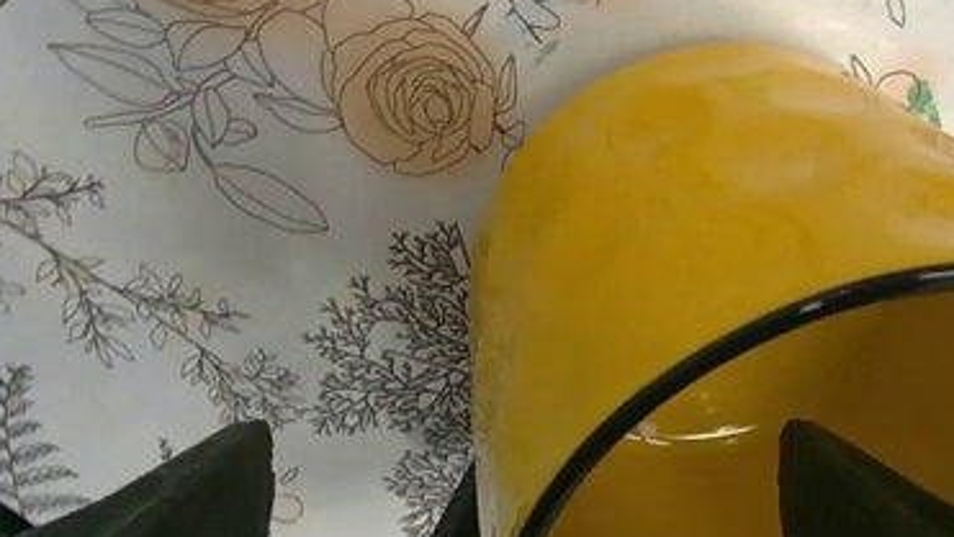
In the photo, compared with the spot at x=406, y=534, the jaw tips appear higher.
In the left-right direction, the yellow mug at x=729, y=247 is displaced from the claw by 0.02 meters right.
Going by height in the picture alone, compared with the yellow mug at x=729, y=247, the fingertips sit lower.
